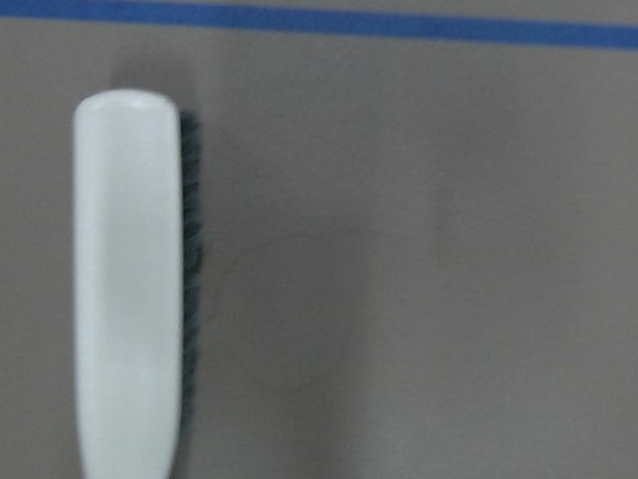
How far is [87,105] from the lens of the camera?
269mm

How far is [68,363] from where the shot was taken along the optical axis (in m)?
0.282

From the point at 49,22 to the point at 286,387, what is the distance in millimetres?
196

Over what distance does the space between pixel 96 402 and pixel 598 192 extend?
23.9cm

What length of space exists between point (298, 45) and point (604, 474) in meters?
0.236

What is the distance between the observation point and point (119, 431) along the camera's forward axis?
0.270m

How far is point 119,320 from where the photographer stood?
0.879 ft

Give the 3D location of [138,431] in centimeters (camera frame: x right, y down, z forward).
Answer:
(-7.9, 8.4, 27.1)

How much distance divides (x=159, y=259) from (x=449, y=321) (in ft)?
0.430

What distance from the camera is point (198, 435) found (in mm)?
283

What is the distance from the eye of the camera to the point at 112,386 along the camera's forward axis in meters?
0.269

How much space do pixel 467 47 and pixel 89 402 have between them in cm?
22.7

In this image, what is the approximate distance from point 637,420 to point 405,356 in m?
0.107

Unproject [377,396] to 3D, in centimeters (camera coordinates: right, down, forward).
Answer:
(2.6, 7.1, 28.2)

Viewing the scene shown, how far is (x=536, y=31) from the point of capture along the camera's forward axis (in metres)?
0.276

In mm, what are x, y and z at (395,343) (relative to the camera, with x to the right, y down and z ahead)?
(35, 47, 281)

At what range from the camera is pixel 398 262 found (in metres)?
0.280

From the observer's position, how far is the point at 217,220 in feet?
0.917
